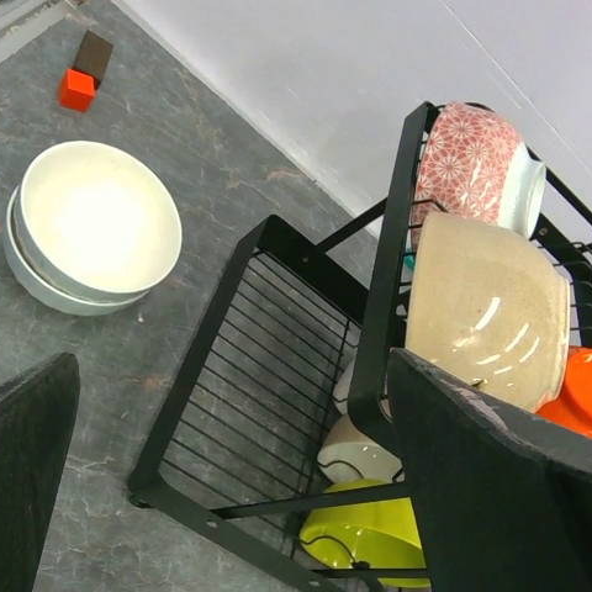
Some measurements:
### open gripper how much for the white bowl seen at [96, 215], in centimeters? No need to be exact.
Side to side, the width of the white bowl seen at [96, 215] is about 11cm.

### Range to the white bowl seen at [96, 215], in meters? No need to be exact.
The white bowl seen at [96, 215] is at a depth of 0.37m.

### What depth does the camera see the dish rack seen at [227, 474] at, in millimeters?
The depth of the dish rack seen at [227, 474] is 448mm.

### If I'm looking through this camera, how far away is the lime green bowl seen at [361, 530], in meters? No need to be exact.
From where the picture was taken, the lime green bowl seen at [361, 530] is about 0.42m away.

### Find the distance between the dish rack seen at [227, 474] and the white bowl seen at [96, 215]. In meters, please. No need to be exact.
The direct distance between the dish rack seen at [227, 474] and the white bowl seen at [96, 215] works out to 0.24m.

